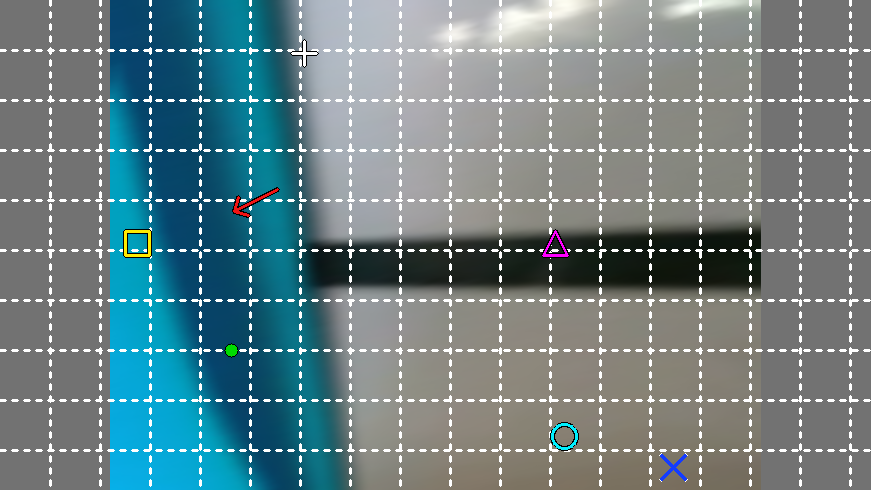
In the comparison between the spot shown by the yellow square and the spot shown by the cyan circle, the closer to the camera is the spot shown by the cyan circle.
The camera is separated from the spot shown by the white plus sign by 7 cm.
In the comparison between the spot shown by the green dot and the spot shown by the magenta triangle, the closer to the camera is the spot shown by the magenta triangle.
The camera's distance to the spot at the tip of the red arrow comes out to 8 cm.
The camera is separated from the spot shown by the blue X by 6 cm.
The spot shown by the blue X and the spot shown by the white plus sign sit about 4 cm from each other.
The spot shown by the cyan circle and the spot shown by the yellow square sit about 5 cm from each other.
